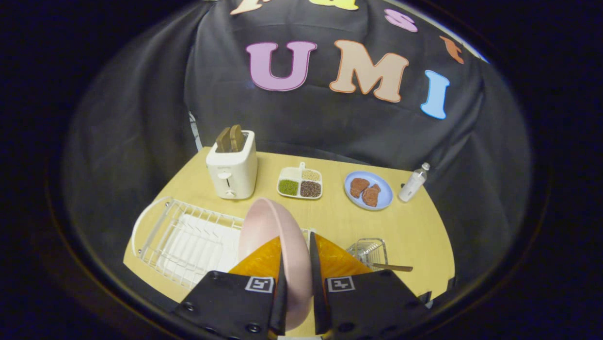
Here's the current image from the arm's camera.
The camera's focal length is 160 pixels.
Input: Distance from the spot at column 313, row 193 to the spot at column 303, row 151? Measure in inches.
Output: 15.6
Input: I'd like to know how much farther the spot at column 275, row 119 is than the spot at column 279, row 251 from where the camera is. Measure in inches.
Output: 25.5
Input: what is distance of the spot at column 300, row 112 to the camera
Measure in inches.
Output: 28.4
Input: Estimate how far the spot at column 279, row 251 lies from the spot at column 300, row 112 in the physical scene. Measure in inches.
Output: 28.6
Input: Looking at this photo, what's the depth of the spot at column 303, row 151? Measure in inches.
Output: 33.9
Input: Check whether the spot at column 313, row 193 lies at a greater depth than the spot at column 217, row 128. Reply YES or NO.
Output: NO.
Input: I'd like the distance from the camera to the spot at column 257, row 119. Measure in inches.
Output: 29.8
